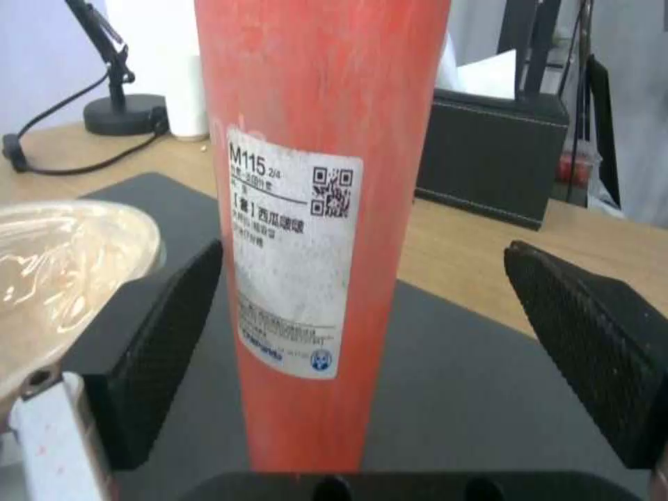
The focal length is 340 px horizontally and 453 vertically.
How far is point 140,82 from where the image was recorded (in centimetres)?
90.8

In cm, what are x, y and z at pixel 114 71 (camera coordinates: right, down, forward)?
(-38.1, -23.2, 57.4)

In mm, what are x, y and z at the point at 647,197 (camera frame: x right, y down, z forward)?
(2264, -290, 2426)

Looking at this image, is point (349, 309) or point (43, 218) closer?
point (349, 309)

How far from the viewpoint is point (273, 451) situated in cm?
13.9

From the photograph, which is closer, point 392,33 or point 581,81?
point 392,33

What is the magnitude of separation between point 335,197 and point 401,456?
131mm

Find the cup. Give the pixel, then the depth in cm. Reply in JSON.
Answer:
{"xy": [313, 209], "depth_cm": 9.3}

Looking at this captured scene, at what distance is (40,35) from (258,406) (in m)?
1.056

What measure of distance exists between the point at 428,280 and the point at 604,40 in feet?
9.524

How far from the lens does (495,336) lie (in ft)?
0.811

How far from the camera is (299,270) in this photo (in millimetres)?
101

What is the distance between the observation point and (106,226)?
200mm

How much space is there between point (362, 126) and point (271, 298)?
5.0 cm

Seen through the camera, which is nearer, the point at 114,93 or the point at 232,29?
the point at 232,29

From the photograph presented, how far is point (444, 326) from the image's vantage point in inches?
9.93

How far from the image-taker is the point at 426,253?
0.330 m

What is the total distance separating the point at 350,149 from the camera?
0.087 m
